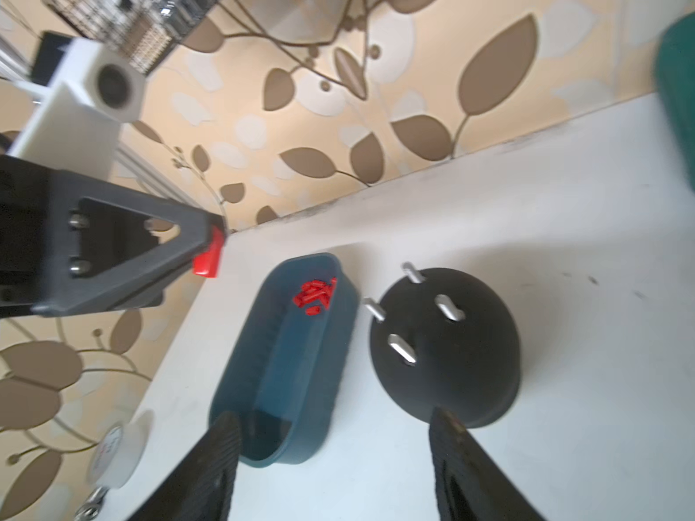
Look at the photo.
1. From the tips of the fingers, how far forward along the approach axis is the blue tray at pixel <280, 380>, in centimeters? Answer in a sentence.
Moving straight along its axis, the tool tip reaches the level of the blue tray at pixel <280, 380> after 24.5cm.
2. Say whether the arm needs to shift left or right to align with the blue tray at pixel <280, 380>. Answer in a sentence.
Relative to my fingers, the blue tray at pixel <280, 380> is on my left.
